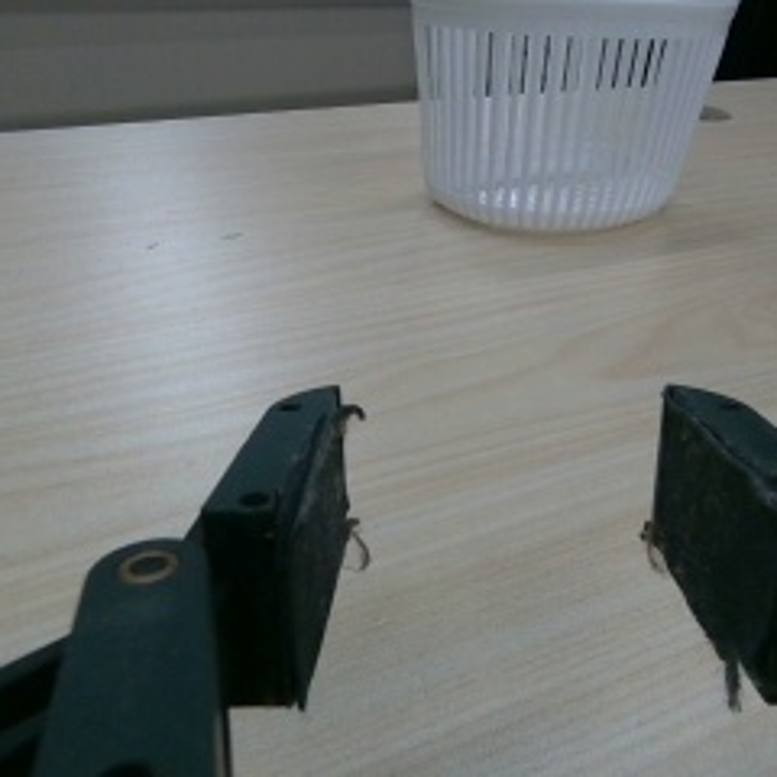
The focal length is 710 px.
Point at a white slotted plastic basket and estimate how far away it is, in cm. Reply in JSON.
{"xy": [564, 82], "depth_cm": 27.5}
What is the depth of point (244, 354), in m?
0.23
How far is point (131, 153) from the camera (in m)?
0.40
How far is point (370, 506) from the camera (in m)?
0.18
